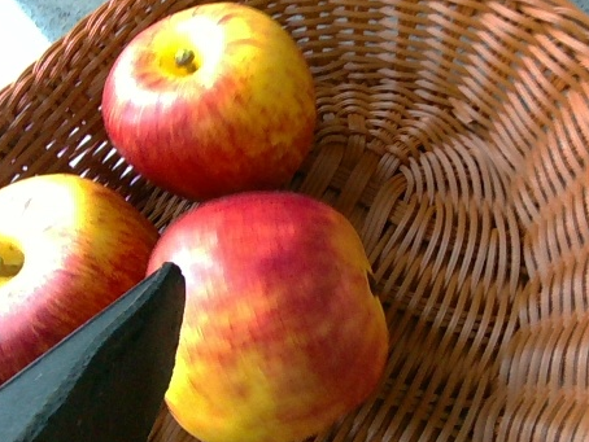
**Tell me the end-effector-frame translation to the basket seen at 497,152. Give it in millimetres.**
In the end effector's own frame, reaching the basket seen at 497,152 takes a move of 60 millimetres to the right, 37 millimetres down and 125 millimetres forward.

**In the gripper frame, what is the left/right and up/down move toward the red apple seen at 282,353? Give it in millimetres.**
The gripper should go 24 millimetres to the left and 33 millimetres down.

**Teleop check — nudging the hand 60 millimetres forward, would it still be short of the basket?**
Yep

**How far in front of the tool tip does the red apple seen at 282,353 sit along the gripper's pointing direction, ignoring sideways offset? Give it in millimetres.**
Around 11 millimetres forward.

